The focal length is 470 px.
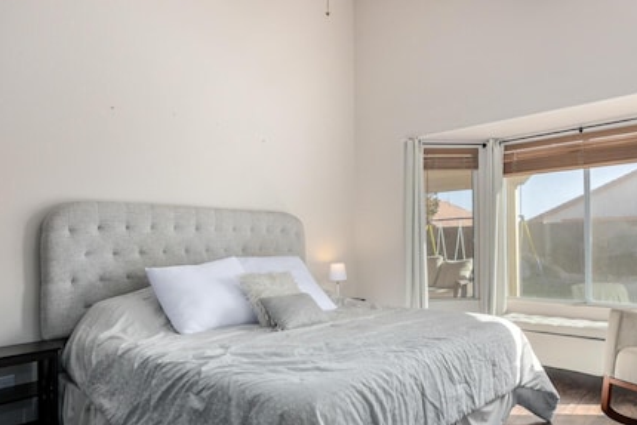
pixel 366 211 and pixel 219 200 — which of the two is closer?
pixel 219 200

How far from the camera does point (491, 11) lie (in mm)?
3858

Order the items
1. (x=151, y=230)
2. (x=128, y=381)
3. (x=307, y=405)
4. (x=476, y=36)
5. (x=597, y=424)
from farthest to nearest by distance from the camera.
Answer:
1. (x=476, y=36)
2. (x=151, y=230)
3. (x=597, y=424)
4. (x=128, y=381)
5. (x=307, y=405)

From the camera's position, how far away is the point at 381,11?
15.1ft

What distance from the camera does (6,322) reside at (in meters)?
2.66

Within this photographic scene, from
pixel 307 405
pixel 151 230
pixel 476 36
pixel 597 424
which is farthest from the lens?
pixel 476 36

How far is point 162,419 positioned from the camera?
180 cm

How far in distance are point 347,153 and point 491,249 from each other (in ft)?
5.45

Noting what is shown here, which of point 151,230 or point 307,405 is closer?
point 307,405

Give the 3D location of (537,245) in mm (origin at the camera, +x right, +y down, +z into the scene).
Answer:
(2036, 302, 4181)

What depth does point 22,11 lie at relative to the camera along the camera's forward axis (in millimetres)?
2820

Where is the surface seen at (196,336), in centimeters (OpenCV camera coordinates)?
(-60, 63, 242)

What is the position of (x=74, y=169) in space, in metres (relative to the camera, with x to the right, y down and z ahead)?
(-1.40, -0.24, 2.95)

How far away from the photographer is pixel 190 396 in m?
1.73

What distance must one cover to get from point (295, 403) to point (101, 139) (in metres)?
2.29

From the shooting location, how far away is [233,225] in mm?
3571

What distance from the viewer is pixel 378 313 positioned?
2.98 m

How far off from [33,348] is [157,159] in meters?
1.36

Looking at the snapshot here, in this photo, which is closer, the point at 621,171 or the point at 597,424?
the point at 597,424

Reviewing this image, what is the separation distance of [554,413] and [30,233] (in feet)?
10.7

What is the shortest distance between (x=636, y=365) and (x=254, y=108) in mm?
3192

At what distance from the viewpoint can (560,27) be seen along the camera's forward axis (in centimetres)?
345

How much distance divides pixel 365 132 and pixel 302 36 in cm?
104
